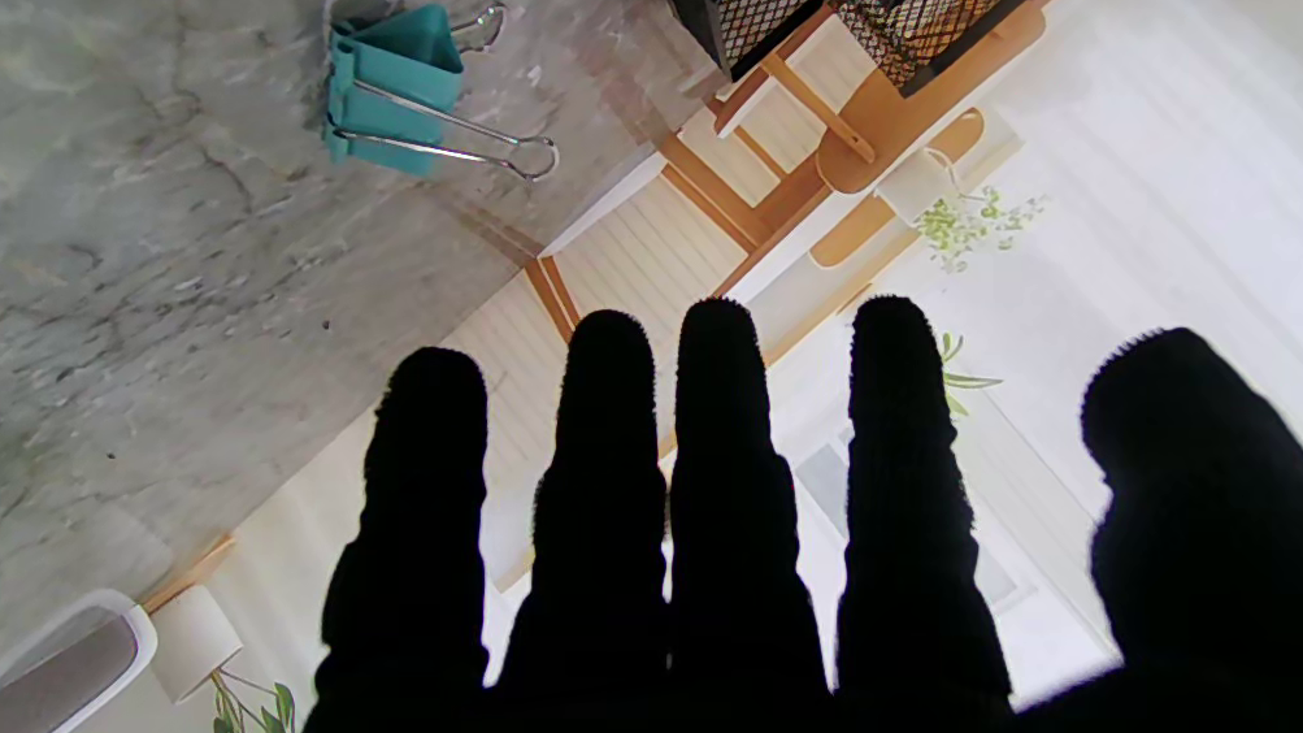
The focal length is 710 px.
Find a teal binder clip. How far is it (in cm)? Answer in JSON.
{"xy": [394, 85], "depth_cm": 17.4}
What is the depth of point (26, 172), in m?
0.132
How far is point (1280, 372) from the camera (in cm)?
42.9
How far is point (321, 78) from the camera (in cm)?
17.3
